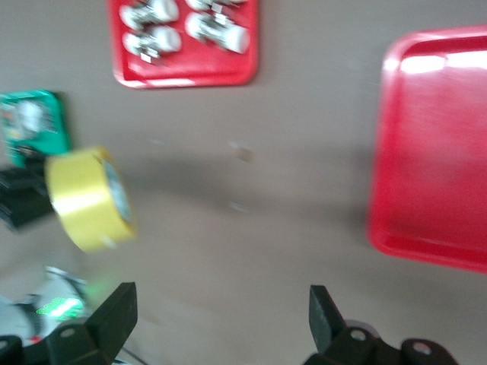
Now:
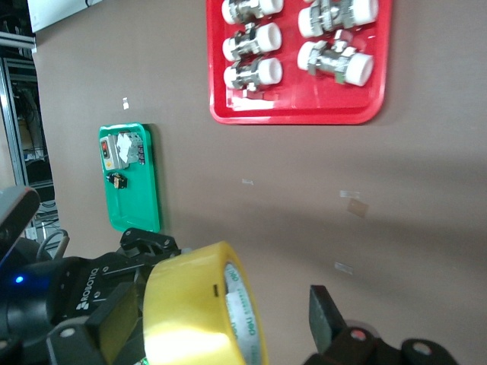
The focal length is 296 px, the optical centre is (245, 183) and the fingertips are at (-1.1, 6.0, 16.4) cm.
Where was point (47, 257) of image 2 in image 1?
out of view
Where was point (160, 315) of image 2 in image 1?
[62, 184]
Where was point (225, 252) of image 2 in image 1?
[104, 153]
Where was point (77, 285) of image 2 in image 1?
out of view
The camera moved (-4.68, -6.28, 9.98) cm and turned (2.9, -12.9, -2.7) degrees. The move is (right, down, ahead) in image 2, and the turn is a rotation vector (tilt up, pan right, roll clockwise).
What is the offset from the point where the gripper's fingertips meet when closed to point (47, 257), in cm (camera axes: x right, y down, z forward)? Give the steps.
In image 1: out of view, so can't triangulate
Estimated depth ≈ 27.1 cm
Right of the camera ≈ -18.4 cm
Down from the camera ≈ 6.9 cm
From the fingertips = (right, down, depth) − fingertips = (-18.4, 6.9, 27.1) − (-1.1, 6.0, 16.4) = (-17.3, 0.9, 10.7) cm
Between the fingers? no
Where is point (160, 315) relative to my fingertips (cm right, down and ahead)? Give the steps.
In image 1: (62, 184)
Lens distortion: small
Corrected for the turn = (62, 184) rotated by (-2.9, 12.9, 2.7) degrees = (144, 192)
Shift in y = 192 − 315 = -123 px
Pixels from centre = 192 − 183 = 9 px
Depth = (focal length × move down − pixels from centre × move ahead) / shift = (296 × (-6.28) − 9 × 9.98) / (-123) = (-1858.88 − 89.82) / (-123) = -1948.7 / (-123) = 15.8 cm
Right of the camera = (x − centre x) × depth / focal length = (160 − 245) × 15.8 / 296 = -4.5 cm
Down from the camera = (y − centre y) × depth / focal length = (315 − 183) × 15.8 / 296 = 7.0 cm
From the fingertips = (right, down, depth) − fingertips = (-4.5, 7.0, 15.8) − (-1.1, 6.0, 16.4) = (-3.4, 1.0, -0.6) cm
Between the fingers? maybe
